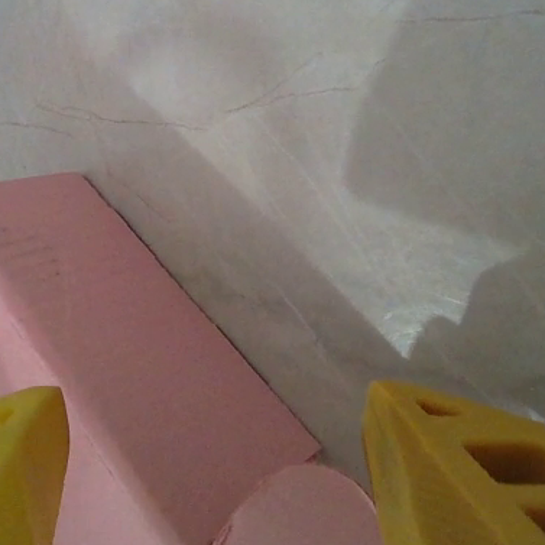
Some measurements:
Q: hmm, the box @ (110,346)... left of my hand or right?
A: Left
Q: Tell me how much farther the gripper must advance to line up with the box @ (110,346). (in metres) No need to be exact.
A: 0.03 metres
